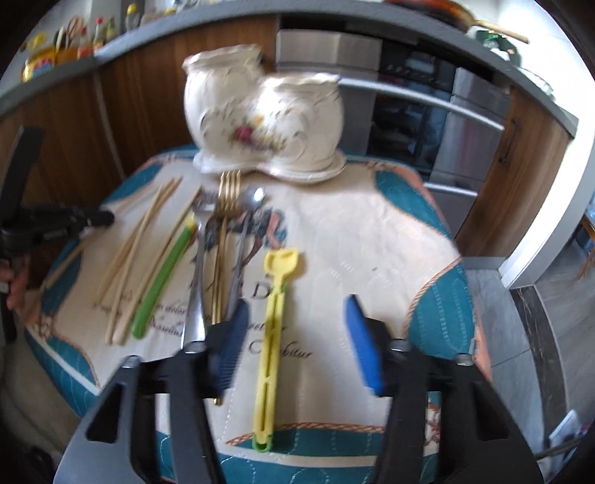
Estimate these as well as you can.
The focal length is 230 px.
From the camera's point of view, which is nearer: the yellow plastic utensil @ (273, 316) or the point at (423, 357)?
The point at (423, 357).
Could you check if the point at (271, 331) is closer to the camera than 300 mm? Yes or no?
Yes.
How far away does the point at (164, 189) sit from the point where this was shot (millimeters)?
244 mm.
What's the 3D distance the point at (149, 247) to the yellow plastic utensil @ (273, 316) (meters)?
0.137 m.
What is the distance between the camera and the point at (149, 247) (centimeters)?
18.0 cm.
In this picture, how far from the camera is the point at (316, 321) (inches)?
5.4 in.
